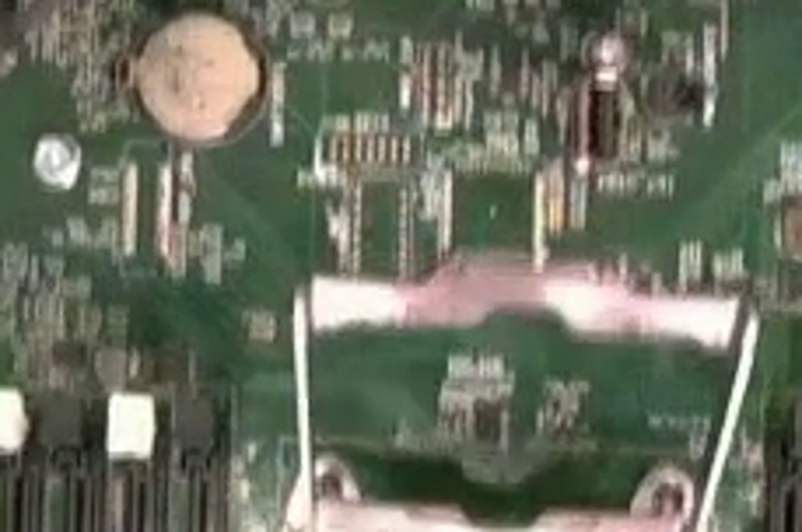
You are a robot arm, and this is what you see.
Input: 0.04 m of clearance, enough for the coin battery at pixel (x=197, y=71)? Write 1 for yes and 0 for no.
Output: 1
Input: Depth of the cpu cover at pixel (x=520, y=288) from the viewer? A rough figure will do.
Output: 0.23 m
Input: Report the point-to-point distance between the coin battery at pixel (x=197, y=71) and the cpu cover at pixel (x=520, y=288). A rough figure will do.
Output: 0.06 m
